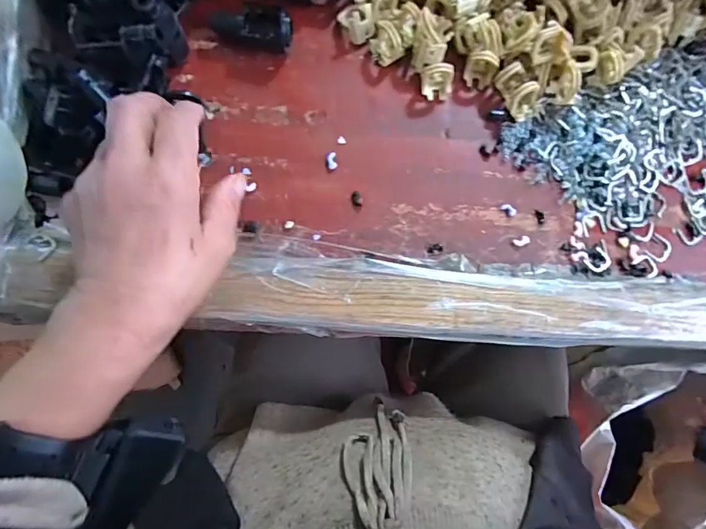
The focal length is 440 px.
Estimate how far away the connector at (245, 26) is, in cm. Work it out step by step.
Edge pixels: (209, 21), (293, 31)
Physical span ≈ 5.9 cm
Span in pixels = sqrt((293 - 209)^2 + (31 - 21)^2) = 85 px
Distance = focal length * physical span / span in pixels = 440 * 5.9 / 85 = 30.5 cm
